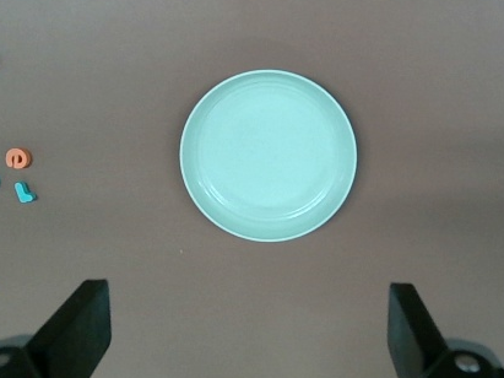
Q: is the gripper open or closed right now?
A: the gripper is open, with its two fingers well apart.
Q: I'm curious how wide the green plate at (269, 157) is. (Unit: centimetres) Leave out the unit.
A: 20.0
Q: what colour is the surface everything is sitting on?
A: greyish brown
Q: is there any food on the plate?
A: no, it's empty
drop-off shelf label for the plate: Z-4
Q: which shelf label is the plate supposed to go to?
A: the plate should go to shelf Z-4.
